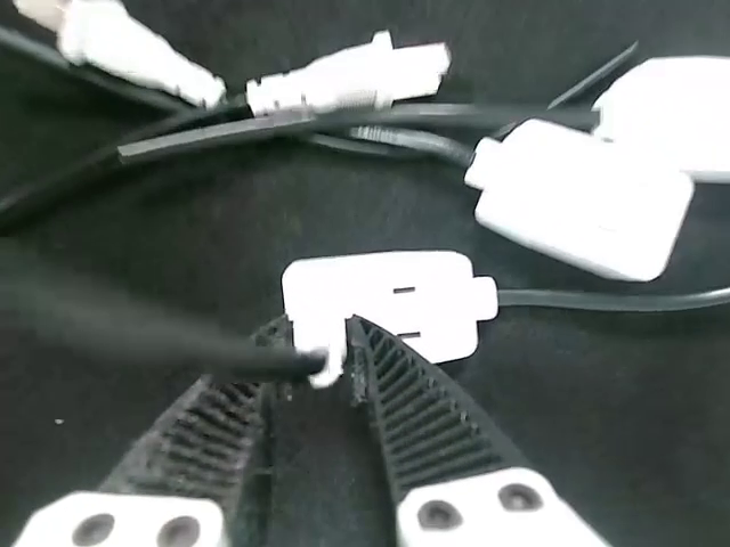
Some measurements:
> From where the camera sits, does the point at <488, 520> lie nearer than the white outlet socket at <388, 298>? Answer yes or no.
yes
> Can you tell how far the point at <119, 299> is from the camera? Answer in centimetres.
14.5 centimetres
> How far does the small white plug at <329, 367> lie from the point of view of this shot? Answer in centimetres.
12.3 centimetres
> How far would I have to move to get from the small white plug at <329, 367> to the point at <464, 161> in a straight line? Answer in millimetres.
69 millimetres
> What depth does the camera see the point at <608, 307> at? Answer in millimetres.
155 millimetres
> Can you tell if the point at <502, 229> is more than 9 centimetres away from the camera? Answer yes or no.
yes
